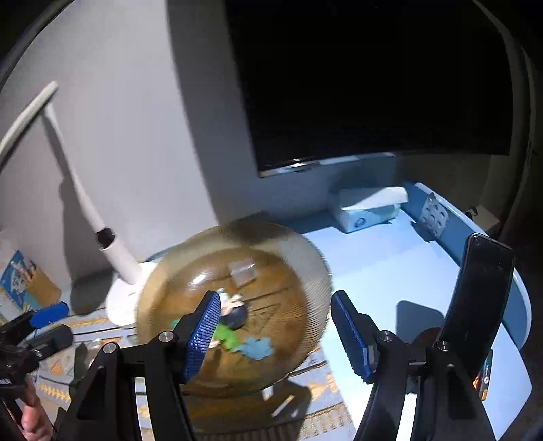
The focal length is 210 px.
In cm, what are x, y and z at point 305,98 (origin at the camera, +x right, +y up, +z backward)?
(3.7, 17.0, -20.5)

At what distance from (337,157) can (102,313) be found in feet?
1.763

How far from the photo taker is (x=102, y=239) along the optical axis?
284 mm

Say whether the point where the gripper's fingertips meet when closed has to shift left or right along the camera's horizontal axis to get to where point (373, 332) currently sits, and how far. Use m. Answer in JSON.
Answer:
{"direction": "right", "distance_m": 0.042}

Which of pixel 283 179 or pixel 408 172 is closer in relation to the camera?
pixel 283 179

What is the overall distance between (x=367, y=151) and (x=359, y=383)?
31.4 cm

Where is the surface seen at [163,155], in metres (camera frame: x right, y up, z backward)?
(-0.188, 0.145, -0.299)

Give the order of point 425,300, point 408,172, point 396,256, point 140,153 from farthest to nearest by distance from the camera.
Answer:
point 408,172 → point 396,256 → point 140,153 → point 425,300

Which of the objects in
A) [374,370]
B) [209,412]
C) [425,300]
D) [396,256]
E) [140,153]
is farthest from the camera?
[396,256]

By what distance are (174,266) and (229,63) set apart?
342mm

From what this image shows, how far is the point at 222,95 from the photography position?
26.3cm

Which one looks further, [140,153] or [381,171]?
[381,171]

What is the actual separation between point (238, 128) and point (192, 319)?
1.025ft

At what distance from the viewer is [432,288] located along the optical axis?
0.262 meters

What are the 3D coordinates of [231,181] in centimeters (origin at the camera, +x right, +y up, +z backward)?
(-7.7, 10.8, -36.4)

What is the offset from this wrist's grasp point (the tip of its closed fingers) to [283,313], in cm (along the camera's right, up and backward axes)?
(1.3, -6.7, -15.7)

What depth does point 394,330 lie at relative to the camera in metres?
0.233

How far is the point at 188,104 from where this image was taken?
259 millimetres

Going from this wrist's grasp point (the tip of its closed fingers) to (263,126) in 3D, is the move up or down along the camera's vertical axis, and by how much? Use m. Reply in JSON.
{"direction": "up", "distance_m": 0.172}

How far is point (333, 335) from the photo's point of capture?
0.250 meters

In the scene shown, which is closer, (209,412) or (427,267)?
(209,412)

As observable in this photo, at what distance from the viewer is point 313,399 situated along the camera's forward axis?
0.190 m

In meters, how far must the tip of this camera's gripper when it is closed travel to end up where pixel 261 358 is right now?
0.156

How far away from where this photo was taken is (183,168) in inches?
12.76

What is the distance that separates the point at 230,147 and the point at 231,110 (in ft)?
0.218

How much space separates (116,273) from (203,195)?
307 mm

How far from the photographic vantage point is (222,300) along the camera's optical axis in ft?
0.926
